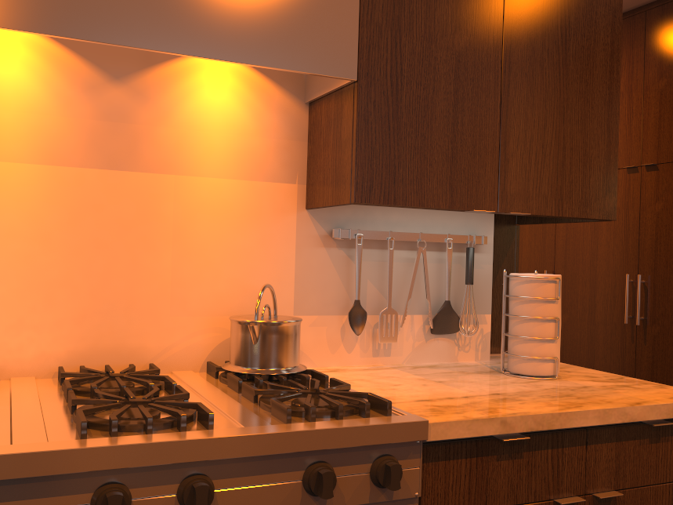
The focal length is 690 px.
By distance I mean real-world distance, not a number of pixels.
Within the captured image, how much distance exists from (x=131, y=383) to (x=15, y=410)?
328mm

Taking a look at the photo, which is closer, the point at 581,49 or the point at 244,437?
the point at 244,437

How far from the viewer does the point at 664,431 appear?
5.62ft

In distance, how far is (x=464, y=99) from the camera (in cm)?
187

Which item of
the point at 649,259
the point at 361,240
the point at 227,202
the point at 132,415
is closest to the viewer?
the point at 132,415

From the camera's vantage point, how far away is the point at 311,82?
1.96 meters

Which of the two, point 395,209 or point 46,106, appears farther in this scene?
point 395,209

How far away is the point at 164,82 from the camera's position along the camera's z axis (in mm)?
1824

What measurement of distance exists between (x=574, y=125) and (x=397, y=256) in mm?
639

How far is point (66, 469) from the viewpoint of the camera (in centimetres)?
109

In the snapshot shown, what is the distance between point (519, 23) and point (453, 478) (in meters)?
1.24

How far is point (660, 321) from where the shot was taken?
345 centimetres

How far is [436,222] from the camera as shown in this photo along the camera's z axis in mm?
2195

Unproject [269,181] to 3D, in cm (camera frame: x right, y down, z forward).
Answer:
(-19, -20, 195)

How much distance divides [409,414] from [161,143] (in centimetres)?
95

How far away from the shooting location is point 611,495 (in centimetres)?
161

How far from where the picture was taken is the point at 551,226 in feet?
13.6

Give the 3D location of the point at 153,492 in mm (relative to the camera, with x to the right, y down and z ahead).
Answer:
(-310, 406, 1171)

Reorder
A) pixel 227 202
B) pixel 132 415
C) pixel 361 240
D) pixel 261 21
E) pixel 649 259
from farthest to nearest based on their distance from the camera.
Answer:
1. pixel 649 259
2. pixel 361 240
3. pixel 227 202
4. pixel 261 21
5. pixel 132 415

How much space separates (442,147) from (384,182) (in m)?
0.20

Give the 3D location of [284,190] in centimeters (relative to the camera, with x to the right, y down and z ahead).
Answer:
(-15, -18, 197)

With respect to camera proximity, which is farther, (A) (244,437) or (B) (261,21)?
(B) (261,21)

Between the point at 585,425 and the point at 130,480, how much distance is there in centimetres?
99
